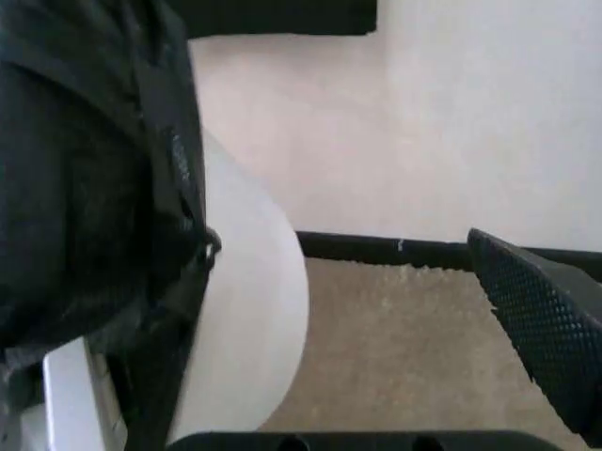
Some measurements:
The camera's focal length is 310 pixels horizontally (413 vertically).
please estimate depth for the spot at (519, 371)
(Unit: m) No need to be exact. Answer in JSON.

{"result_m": 0.46}

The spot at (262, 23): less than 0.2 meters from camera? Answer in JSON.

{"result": false}

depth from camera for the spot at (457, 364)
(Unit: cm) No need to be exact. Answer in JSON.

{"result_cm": 48}

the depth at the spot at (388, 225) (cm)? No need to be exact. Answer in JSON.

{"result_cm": 54}

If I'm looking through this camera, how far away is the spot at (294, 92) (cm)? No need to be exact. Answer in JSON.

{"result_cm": 42}

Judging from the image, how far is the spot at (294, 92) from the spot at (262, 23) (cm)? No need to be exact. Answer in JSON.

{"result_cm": 10}

